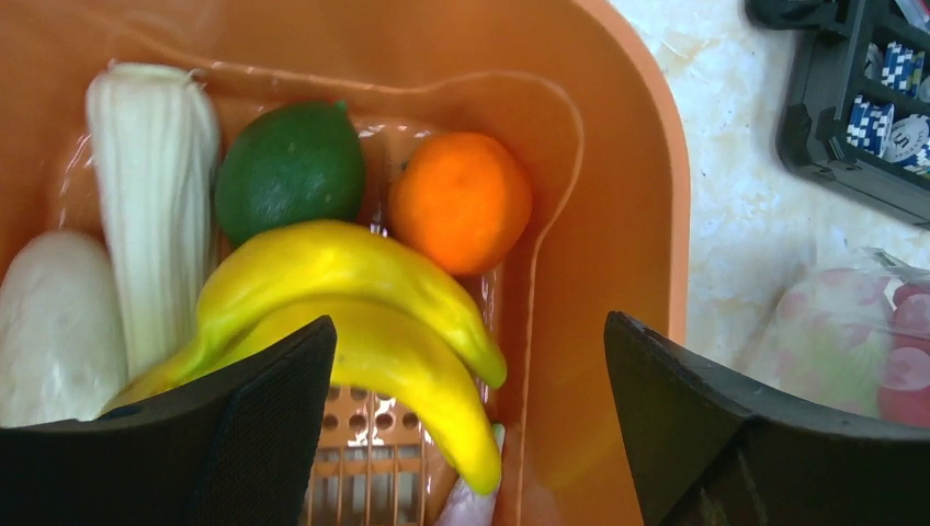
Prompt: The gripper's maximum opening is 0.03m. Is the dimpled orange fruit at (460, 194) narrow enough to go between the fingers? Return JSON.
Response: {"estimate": false}

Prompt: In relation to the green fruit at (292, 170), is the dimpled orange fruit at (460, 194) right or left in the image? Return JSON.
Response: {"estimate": "right"}

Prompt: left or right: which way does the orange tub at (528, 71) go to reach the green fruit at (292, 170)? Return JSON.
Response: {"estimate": "left"}

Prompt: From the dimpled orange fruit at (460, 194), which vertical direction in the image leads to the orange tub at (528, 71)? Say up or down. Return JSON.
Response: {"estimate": "up"}

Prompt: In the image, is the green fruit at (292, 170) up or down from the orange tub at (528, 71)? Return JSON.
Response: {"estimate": "down"}

